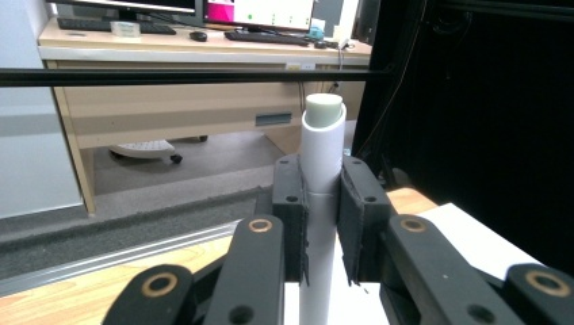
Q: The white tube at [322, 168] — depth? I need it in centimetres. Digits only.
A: 9.5
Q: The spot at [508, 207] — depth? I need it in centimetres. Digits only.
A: 122.3
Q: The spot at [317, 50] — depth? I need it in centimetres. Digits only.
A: 149.9
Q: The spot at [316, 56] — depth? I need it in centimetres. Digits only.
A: 148.0
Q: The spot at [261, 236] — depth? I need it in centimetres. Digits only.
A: 6.7
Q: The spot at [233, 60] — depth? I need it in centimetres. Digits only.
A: 126.7
